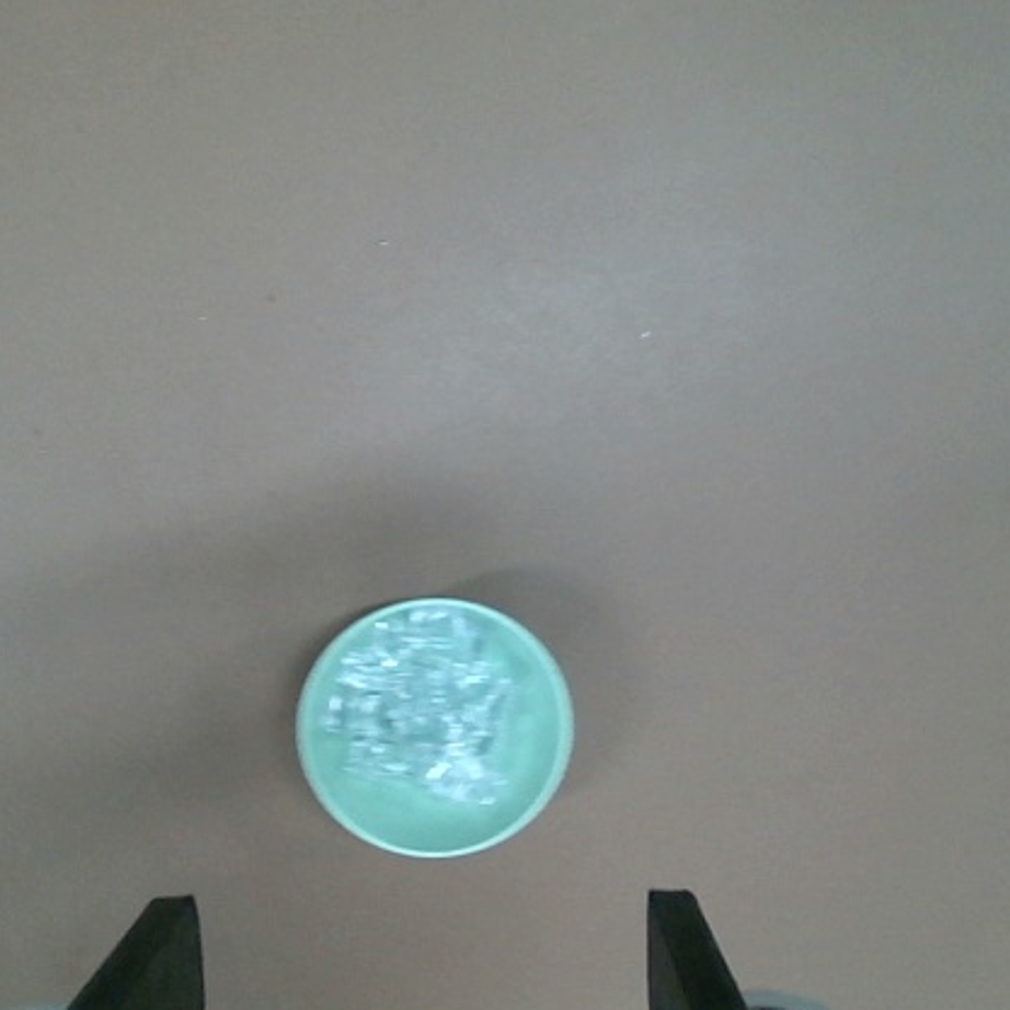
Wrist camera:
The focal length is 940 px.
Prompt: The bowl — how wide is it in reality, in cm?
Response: around 13.8 cm

